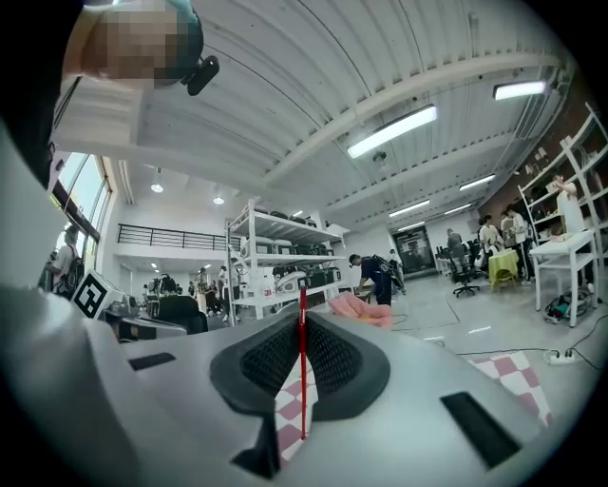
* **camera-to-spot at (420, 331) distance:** 1.63 m
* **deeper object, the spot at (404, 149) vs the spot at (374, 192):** the spot at (374, 192)
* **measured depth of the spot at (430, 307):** 2.27 m
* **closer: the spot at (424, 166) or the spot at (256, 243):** the spot at (256, 243)
